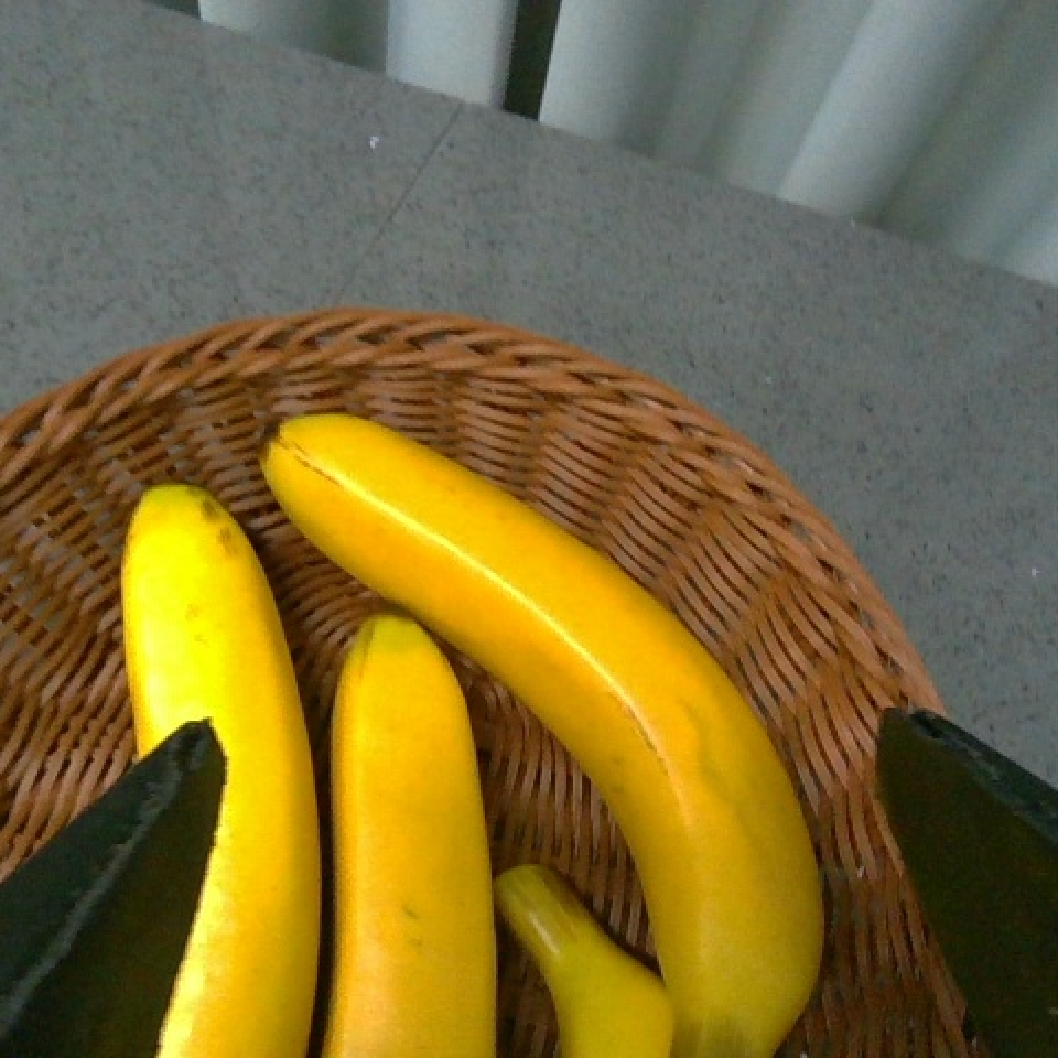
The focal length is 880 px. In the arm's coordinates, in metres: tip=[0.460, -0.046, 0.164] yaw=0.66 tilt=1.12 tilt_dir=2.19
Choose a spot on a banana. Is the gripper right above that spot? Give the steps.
Banana: pixel (682, 761)
Spot straight below the gripper: (438, 917)
Gap right in the image ≈ 0.052 m
Gap up in the image ≈ 0.032 m
Image right, in the arm's axes = (cos(yaw), sin(yaw)) = (cos(0.66), sin(0.66)) = (0.790, 0.613)
Image up, in the arm's axes = (-sin(yaw), cos(yaw)) = (-0.613, 0.790)
Move = gap right × image right + gap up × image up = 0.052 × (0.790, 0.613) + 0.032 × (-0.613, 0.790) = (0.021, 0.057) m
Goal = tip + move = (0.460, -0.046) + (0.021, 0.057) = (0.481, 0.011) m
Distance to move = √(0.021² + 0.057²) = 0.061 m
Lined up (within 0.02 m)? 0.061 ≥ 0.02, so no
